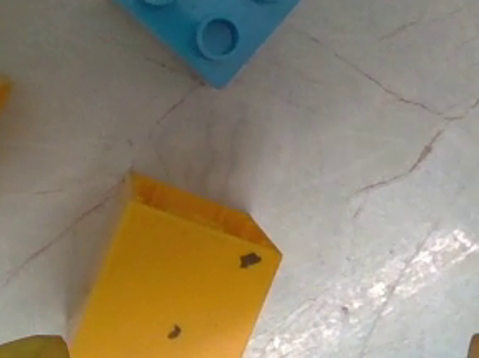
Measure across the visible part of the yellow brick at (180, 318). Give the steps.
Physical size ≈ 3.2 cm
Endpoints: (90, 285), (247, 344)
Apparent size = √((247 - 90)² + (344 - 285)²) = 168 px
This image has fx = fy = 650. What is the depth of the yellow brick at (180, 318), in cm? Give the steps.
Distance = focal length × physical size / apparent size = 650 × 3.2 / 168 = 12.4 cm
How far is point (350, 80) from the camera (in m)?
0.159
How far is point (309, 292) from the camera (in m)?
0.162
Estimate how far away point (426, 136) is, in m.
0.165
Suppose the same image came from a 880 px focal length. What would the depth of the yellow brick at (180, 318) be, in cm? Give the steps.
Distance = focal length × physical size / apparent size = 880 × 3.2 / 168 = 16.8 cm
